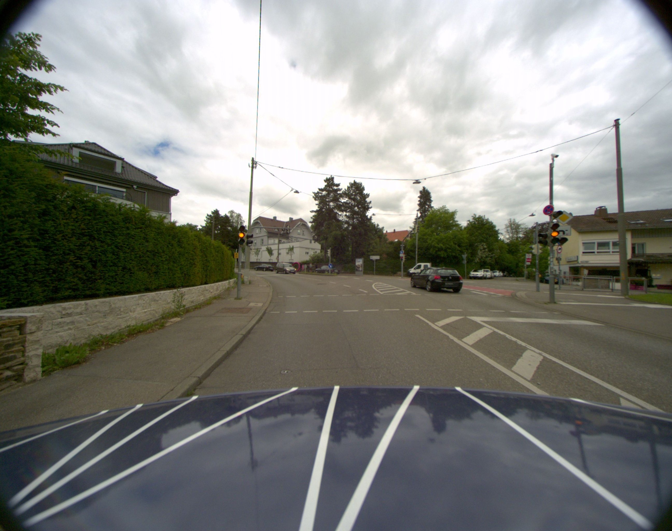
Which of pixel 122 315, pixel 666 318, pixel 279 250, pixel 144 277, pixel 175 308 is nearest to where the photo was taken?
pixel 122 315

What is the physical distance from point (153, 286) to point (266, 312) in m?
3.44

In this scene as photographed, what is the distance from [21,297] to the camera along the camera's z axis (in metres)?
3.60

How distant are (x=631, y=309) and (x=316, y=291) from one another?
13696 millimetres

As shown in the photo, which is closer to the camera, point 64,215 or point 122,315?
point 64,215

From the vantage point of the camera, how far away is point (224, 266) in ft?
48.3

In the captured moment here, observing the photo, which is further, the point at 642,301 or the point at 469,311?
the point at 642,301

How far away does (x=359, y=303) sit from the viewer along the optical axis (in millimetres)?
10293

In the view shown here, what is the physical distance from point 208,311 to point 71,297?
3.80m

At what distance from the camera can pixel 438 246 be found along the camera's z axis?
3432 cm

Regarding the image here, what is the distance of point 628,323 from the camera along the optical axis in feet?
22.4

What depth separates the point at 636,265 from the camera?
95.6ft

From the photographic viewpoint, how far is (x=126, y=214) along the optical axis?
5.84 m

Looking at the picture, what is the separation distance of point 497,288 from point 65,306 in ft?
75.8

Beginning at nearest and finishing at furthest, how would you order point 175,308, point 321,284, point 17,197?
point 17,197 → point 175,308 → point 321,284

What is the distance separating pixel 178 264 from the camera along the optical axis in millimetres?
8194

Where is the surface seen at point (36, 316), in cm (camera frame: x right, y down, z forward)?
(-485, 78, 381)

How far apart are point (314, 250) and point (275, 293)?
4417 centimetres

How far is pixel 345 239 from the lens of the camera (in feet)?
135

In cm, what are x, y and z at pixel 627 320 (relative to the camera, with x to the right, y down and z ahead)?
(889, 160, 723)

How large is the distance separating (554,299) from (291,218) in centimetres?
6830

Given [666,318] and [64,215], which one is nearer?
[64,215]

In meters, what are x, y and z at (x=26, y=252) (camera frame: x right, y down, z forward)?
(-4.92, -0.25, 3.73)
